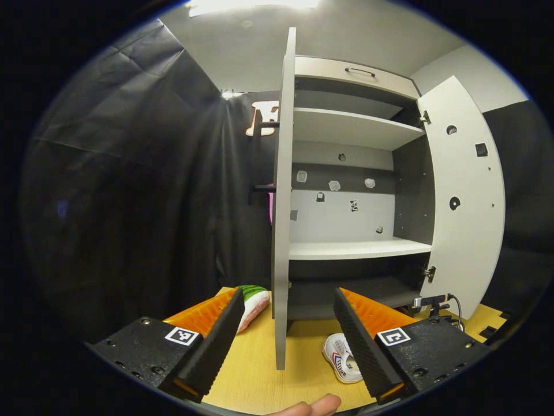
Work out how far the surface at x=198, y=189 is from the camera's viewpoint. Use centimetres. 83.1 cm
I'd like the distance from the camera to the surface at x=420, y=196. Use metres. 0.482 m
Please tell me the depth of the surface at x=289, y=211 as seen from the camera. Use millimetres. 175 mm
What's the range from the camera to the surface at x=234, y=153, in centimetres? 94.5 cm
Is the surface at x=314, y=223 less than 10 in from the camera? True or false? false
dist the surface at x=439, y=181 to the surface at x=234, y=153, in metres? 0.939 m
